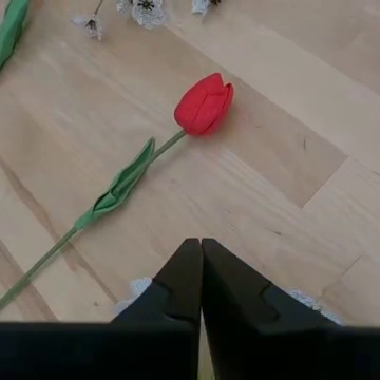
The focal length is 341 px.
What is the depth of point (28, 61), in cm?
33.6
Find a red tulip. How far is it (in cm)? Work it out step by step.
Location: (203, 104)
Edges: (183, 130), (226, 83)
Size in the image = sqrt((226 - 183)^2 + (130 - 83)^2) = 64 px
Real size: about 4.5 cm
Distance = focal length * real size / size in the image = 341 * 4.5 / 64 = 24.0 cm
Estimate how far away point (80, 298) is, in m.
0.265
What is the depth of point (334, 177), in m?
0.229
